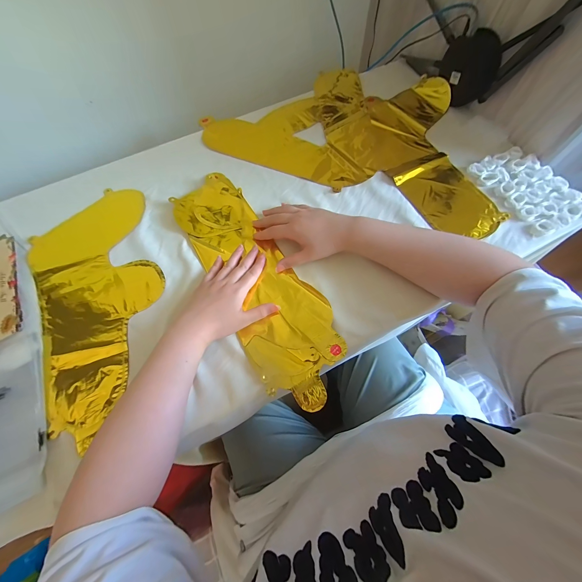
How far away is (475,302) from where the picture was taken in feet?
1.143

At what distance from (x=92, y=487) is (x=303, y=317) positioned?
309mm

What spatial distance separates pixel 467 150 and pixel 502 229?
0.699 feet

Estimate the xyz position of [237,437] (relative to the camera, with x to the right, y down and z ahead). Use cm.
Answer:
(-11.2, 30.8, 52.5)

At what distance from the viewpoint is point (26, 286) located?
0.417m

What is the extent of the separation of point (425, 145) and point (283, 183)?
1.007ft

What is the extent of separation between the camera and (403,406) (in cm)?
48.5

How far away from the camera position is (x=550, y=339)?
23.8 cm

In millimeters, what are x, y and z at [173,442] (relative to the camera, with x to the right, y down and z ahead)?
(-143, 184, 304)

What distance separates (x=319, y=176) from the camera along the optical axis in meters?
0.503

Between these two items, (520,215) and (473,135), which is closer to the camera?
(520,215)

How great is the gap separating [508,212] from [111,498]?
0.706 m

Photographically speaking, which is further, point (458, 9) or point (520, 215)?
point (458, 9)

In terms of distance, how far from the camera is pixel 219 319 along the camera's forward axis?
35.0 centimetres

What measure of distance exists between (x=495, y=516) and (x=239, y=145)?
26.19 inches

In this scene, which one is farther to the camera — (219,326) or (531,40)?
(531,40)

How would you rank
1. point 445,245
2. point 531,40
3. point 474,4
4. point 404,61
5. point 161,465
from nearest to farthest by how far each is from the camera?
point 161,465
point 445,245
point 531,40
point 474,4
point 404,61

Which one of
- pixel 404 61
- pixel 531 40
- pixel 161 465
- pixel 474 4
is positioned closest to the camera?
pixel 161 465

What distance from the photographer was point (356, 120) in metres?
0.547

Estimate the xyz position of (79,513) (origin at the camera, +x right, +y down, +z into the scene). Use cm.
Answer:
(-22.0, 23.3, 26.1)

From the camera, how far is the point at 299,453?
0.514 m

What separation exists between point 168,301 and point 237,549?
498 mm

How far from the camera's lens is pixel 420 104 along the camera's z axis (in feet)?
1.909
